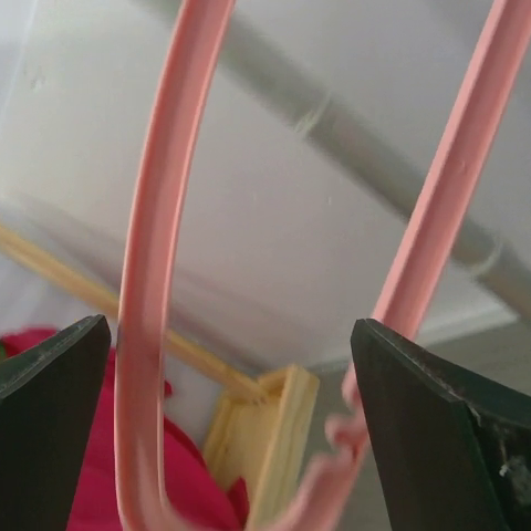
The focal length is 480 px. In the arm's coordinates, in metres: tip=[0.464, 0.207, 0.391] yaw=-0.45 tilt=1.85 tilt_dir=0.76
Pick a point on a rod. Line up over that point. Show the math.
Rod: at (309, 107)
Where the gripper would land: (226, 329)
Gap right in the image ~ 0.067 m
Gap up in the image ~ 0.093 m
Image right, in the arm's axes = (cos(yaw), sin(yaw)) = (cos(-0.45), sin(-0.45)) = (0.900, -0.435)
Image up, in the arm's axes = (-sin(yaw), cos(yaw)) = (0.435, 0.900)
Move = gap right * image right + gap up * image up = 0.067 * (0.900, -0.435) + 0.093 * (0.435, 0.900) = (0.101, 0.055) m
Goal = tip + move = (0.464, 0.207) + (0.101, 0.055) = (0.565, 0.262) m
Length of the move = sqrt(0.101**2 + 0.055**2) = 0.115 m
Lined up to begin with (within 0.02 m)? 0.115 >= 0.02, so no
